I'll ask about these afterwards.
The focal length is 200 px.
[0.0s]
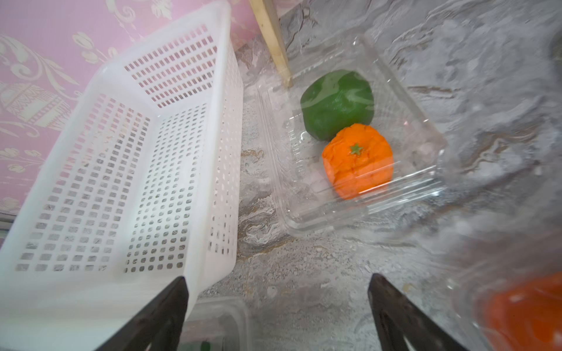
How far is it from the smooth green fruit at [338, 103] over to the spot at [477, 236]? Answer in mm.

153 mm

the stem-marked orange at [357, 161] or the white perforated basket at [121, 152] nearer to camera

The stem-marked orange

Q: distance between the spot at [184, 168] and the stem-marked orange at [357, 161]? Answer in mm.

253 mm

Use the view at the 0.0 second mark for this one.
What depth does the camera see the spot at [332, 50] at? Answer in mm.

299 mm

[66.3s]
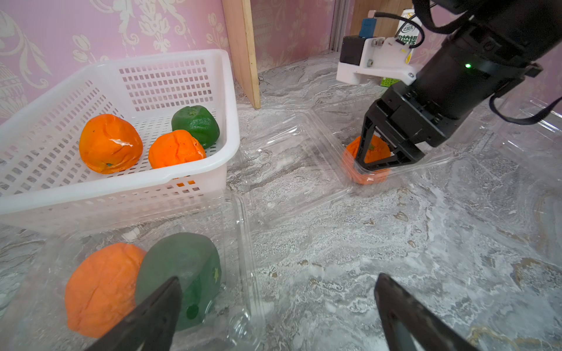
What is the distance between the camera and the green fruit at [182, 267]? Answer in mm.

156 mm

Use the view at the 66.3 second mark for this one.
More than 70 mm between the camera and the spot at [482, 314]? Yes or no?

Yes

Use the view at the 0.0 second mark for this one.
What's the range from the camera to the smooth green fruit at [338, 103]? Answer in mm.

189 mm

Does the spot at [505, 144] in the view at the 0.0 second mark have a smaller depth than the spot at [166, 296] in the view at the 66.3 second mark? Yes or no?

No

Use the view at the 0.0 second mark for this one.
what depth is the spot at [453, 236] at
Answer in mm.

163 mm

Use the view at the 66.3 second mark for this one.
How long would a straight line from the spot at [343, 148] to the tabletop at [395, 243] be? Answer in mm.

166 mm

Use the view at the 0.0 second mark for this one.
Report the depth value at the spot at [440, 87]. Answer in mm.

215 mm

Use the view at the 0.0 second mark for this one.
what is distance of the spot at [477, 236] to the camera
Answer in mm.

157 mm

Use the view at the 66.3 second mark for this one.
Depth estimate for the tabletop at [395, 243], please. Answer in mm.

226 mm

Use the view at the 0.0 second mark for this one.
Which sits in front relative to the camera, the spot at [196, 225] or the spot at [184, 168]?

The spot at [196, 225]

